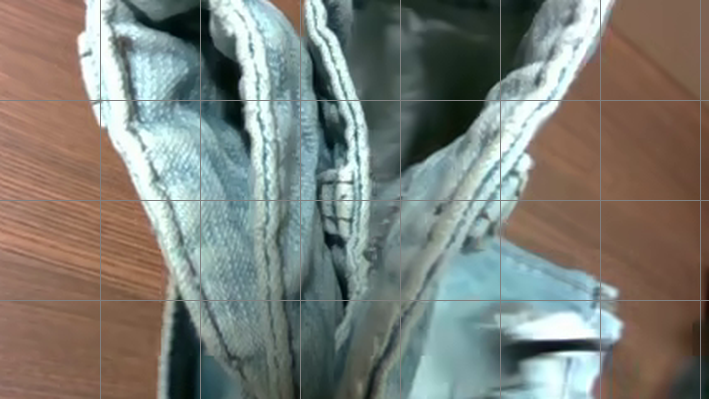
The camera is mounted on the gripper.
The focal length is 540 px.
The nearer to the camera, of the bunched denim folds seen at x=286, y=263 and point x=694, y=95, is the bunched denim folds seen at x=286, y=263.
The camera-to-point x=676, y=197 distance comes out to 59.3 centimetres.
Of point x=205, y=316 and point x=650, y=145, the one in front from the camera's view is point x=205, y=316.
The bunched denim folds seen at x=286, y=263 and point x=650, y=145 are 58.8 centimetres apart.
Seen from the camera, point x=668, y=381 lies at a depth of 54.4 centimetres.
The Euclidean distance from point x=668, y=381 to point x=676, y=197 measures 19.3 centimetres.
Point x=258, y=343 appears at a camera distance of 7.6 centimetres.
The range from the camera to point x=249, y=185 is 8.1 centimetres.
